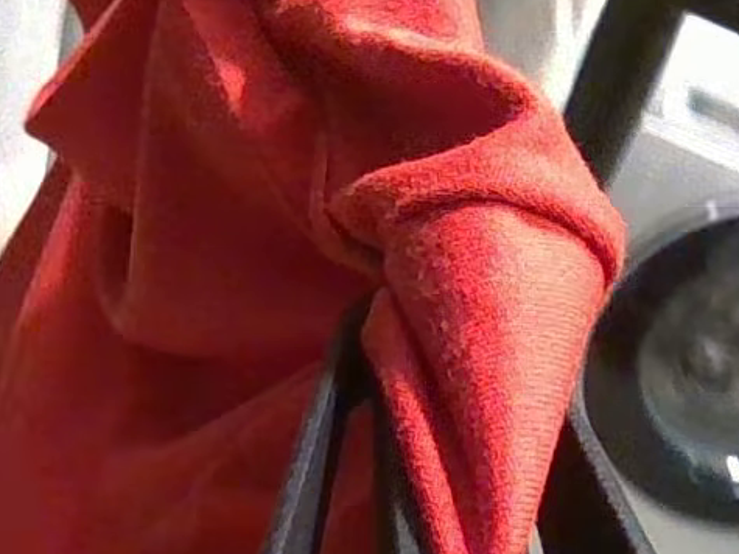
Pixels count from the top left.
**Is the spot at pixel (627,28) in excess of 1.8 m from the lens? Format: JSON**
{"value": false}

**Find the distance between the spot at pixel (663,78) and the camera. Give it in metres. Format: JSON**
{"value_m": 1.32}

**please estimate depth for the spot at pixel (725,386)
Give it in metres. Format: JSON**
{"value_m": 1.53}

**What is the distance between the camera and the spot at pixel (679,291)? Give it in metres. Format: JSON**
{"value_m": 1.45}

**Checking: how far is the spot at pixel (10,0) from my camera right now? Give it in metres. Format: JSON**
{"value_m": 1.27}

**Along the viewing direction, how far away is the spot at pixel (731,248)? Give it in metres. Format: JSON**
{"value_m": 1.39}

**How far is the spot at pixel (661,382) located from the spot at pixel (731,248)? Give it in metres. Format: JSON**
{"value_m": 0.21}

